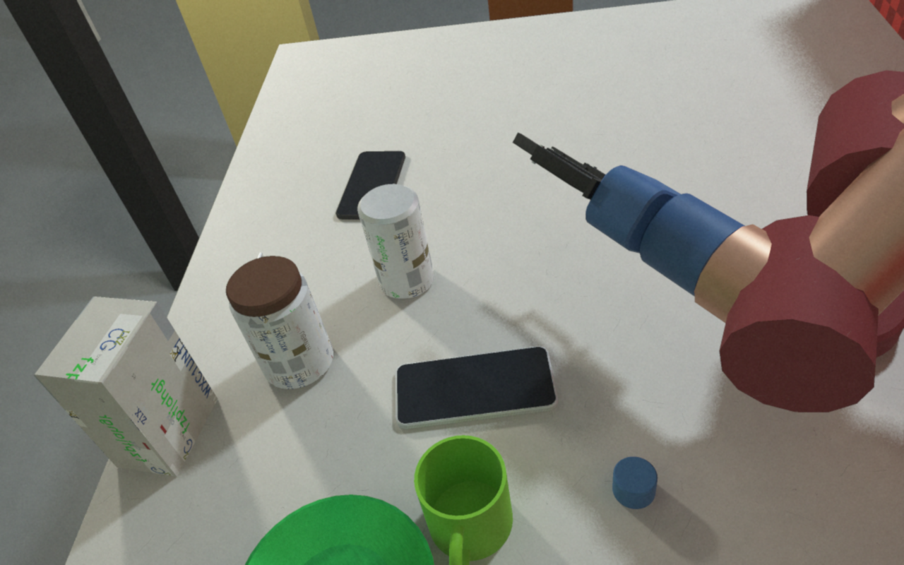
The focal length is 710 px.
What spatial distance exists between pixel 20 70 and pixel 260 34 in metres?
2.02

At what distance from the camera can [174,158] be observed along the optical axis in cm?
269.9

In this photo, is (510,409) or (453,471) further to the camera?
(510,409)

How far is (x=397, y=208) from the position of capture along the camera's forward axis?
746 mm

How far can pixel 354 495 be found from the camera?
2.064ft

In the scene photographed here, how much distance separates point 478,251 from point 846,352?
1.486 ft

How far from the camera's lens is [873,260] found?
505 millimetres

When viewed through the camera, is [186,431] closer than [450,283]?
Yes

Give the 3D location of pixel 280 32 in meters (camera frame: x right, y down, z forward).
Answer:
(-0.510, -0.743, 2.118)

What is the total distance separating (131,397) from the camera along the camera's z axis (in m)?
0.62

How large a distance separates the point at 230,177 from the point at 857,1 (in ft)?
3.41

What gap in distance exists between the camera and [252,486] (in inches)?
26.65

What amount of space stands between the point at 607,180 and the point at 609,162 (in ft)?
1.15

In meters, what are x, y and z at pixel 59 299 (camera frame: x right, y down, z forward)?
(-1.222, 0.052, 2.217)

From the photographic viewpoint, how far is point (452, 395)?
0.71 meters

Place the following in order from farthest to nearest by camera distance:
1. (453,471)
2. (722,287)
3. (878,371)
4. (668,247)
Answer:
(878,371) > (453,471) > (668,247) > (722,287)

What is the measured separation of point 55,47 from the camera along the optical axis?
160.2 cm
